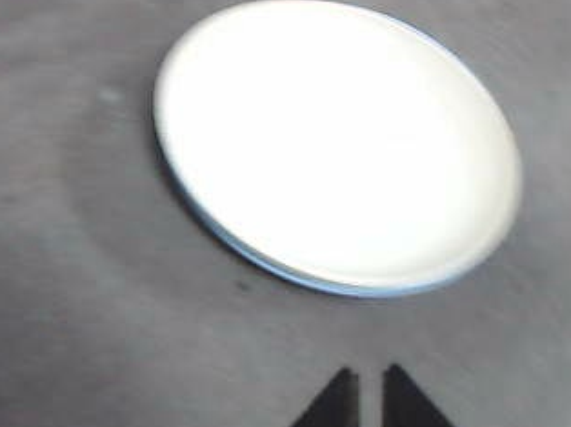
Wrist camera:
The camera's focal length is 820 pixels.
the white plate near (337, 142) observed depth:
18.9 inches
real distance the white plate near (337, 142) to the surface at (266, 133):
1.7 inches
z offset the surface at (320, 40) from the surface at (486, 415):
3.8 inches
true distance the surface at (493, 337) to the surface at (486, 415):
1.7 inches
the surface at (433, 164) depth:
18.9 inches
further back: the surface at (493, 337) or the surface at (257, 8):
the surface at (257, 8)
